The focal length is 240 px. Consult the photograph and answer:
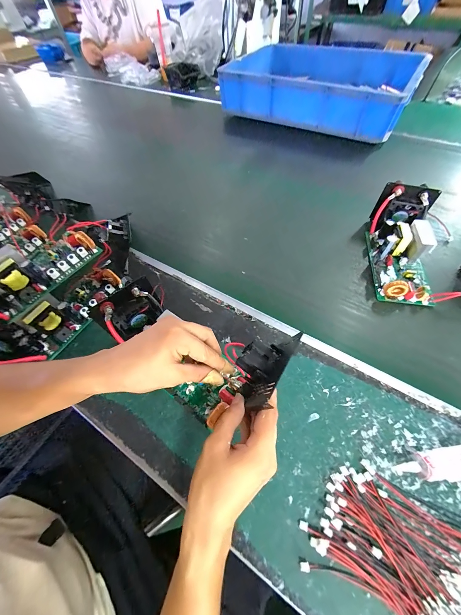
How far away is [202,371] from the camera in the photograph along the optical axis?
0.269 metres

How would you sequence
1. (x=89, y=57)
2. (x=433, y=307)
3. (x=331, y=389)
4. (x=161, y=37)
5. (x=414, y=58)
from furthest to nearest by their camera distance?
(x=89, y=57) > (x=161, y=37) > (x=414, y=58) > (x=433, y=307) > (x=331, y=389)

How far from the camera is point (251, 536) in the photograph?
0.273m

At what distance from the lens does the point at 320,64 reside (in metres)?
0.889

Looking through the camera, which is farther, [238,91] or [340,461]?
[238,91]

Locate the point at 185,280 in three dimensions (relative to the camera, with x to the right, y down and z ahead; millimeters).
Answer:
(-90, -55, 484)

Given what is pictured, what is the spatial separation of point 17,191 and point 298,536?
35.25 inches

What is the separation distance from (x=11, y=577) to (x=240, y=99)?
1.175m

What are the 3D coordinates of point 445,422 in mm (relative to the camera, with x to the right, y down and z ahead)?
(286, 152, 319)

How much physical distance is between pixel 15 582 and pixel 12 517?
144 mm

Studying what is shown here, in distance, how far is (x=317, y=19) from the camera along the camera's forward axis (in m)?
1.820

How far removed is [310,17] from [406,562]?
2.869 meters

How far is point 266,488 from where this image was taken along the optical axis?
0.294 metres

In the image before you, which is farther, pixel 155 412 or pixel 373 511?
pixel 155 412

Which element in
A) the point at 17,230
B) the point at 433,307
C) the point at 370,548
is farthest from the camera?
the point at 17,230

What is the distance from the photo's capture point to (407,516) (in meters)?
0.271

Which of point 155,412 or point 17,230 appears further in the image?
point 17,230

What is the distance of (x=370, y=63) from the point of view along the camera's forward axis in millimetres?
838

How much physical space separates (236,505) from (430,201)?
610 mm

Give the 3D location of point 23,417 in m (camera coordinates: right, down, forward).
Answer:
(-0.230, 0.122, 0.267)

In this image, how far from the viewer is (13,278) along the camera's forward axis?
39.3 centimetres

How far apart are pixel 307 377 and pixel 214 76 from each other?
1357mm

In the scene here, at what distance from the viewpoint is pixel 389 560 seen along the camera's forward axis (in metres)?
0.251
